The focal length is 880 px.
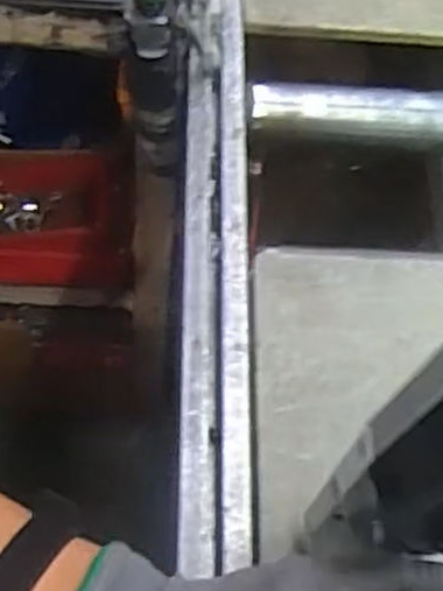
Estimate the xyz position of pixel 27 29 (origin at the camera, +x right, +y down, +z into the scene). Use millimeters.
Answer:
(-150, -206, 662)

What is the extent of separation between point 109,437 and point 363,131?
0.716m

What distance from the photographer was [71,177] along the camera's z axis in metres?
0.979

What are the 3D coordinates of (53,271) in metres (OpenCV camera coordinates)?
(-0.187, -0.028, 0.963)

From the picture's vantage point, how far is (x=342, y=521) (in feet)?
1.521

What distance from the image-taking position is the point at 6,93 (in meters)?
0.991

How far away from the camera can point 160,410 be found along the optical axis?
123.7cm

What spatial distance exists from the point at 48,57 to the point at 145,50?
1.318ft

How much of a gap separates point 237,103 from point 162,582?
382 millimetres

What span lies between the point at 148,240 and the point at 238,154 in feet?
1.006

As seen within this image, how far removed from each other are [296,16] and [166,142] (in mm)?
144

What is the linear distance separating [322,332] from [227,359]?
6.2 cm

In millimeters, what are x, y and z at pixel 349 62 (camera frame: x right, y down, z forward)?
(103, -190, 707)

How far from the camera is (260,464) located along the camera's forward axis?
0.522 meters

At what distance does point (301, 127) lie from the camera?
0.686 metres

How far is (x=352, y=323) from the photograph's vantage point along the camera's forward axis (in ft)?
1.833

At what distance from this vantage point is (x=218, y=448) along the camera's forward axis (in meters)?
0.521

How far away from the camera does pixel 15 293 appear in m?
0.993
